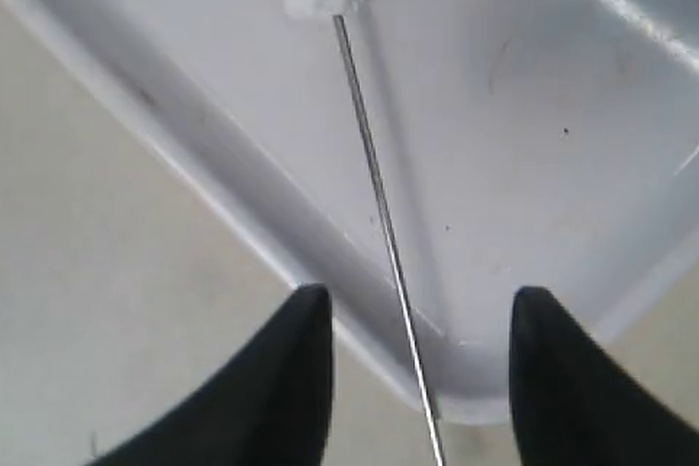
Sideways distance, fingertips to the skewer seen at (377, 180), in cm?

1.2 centimeters to the left

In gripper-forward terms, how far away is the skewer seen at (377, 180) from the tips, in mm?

70 millimeters

